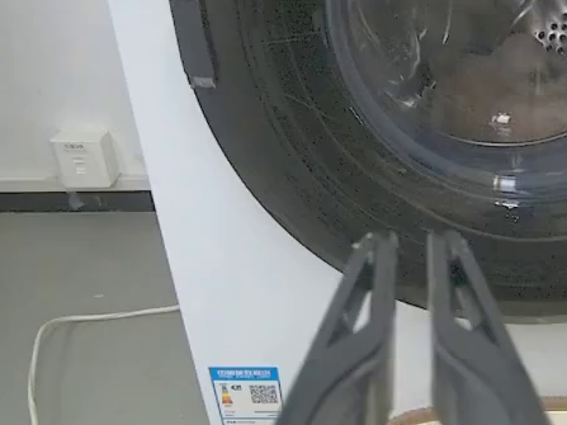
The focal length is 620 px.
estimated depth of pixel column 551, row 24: 442mm
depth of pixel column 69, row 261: 1148mm
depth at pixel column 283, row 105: 461mm
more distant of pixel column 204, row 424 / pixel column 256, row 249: Pixel column 204, row 424
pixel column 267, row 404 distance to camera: 657mm
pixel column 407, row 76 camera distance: 485mm
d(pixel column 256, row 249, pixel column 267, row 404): 193mm
